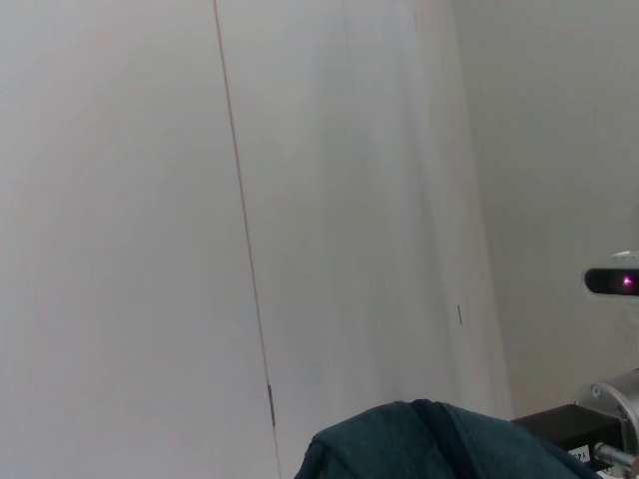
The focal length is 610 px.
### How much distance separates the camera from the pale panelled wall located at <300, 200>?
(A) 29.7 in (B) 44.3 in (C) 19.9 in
(A)

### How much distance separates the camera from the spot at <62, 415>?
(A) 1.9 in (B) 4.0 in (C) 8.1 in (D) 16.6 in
(D)

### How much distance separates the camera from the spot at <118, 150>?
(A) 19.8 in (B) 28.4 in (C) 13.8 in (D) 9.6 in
(A)

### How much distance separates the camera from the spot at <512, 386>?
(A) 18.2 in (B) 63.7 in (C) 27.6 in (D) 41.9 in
(B)

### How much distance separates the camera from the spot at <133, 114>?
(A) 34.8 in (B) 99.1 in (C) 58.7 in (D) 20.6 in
(D)

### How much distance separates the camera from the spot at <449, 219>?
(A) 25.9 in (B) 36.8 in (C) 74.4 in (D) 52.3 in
(D)

